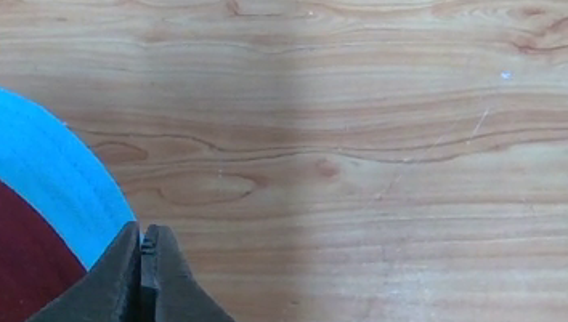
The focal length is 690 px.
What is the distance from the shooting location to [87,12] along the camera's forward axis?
316mm

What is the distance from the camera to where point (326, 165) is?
0.306 meters

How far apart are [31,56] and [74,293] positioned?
0.245 metres

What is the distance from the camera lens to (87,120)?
31.3cm

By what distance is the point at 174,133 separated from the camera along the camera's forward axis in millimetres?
310

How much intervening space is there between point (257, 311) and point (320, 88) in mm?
101

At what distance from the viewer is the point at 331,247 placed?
0.304m

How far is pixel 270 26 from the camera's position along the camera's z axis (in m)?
0.310

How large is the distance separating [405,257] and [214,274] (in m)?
0.082

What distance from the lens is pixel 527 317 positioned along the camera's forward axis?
0.977 ft

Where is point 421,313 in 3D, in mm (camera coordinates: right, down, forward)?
(55, 63, 300)

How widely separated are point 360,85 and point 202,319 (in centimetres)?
22.5

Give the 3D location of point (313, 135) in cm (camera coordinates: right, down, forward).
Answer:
(1.2, -1.1, 30.7)

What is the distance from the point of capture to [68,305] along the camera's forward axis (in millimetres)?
95

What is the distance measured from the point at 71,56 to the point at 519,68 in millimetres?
197

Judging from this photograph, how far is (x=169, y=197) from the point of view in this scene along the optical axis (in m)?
0.309

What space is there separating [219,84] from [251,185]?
0.157 feet

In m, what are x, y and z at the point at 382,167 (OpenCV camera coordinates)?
(0.040, 0.003, 0.304)
